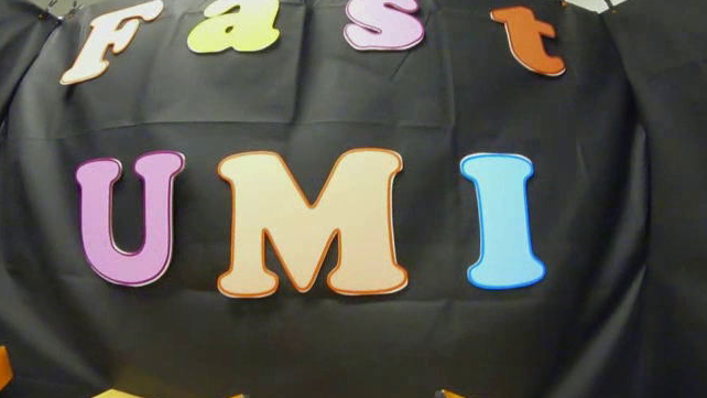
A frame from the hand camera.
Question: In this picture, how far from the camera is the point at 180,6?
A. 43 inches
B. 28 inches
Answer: B

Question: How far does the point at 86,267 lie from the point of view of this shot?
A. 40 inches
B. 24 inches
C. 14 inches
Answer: B

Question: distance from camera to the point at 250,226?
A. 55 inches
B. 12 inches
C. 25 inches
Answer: C

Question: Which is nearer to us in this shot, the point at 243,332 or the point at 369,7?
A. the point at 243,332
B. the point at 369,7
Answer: A

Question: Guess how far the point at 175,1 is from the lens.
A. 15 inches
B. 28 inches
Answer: B

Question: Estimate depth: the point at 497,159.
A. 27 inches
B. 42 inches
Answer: A

